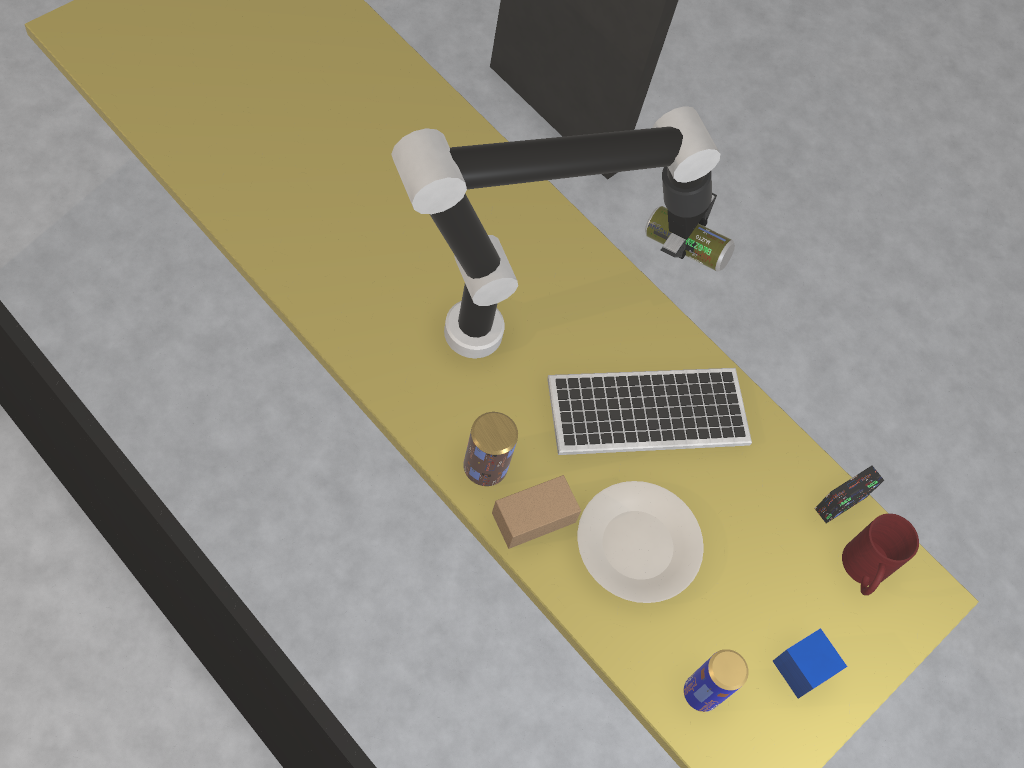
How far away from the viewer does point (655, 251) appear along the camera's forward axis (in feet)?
9.18

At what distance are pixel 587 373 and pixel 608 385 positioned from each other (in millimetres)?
38

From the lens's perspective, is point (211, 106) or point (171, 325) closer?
point (211, 106)

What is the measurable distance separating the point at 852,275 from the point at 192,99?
158.2 cm

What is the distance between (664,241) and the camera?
1.87 metres

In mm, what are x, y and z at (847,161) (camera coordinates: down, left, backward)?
(-553, -833, -2998)

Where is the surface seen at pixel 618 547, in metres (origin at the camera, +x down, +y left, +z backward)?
(0.236, -0.154, -1.746)

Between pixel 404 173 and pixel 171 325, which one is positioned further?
pixel 171 325

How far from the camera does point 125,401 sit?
2.45 m

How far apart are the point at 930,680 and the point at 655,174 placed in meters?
1.30

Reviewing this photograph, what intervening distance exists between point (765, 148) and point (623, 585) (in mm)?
1609

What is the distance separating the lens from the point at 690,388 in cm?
186.8

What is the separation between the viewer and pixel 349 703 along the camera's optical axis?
2.24 meters

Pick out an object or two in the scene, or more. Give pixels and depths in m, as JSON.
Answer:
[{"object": "plate", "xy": [640, 542], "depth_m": 1.754}, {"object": "can", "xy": [490, 448], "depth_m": 1.661}]

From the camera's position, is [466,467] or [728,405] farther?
[728,405]

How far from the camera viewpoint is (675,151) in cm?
160.8

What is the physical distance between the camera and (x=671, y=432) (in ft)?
6.00

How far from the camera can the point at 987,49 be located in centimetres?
324.3
